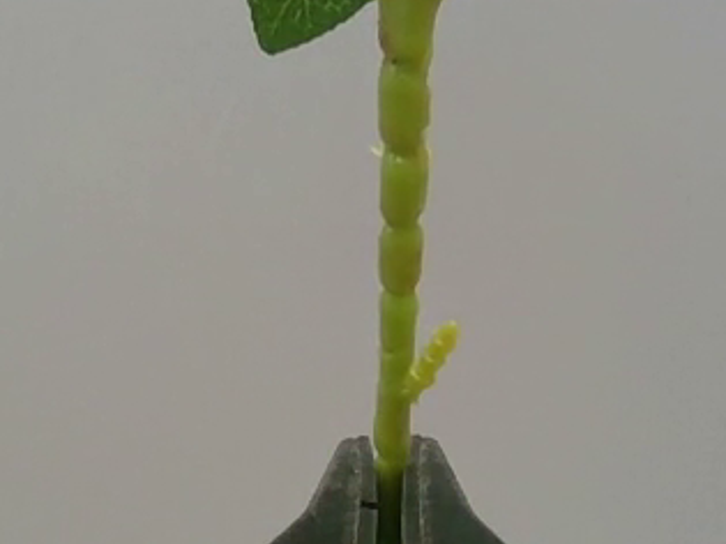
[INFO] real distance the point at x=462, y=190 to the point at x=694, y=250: 0.120 metres
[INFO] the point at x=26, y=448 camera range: 0.506 metres
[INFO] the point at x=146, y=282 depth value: 0.471 metres
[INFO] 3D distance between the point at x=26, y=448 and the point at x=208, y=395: 0.111 metres
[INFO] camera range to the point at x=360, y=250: 0.458 metres
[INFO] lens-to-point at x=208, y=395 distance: 0.488 metres
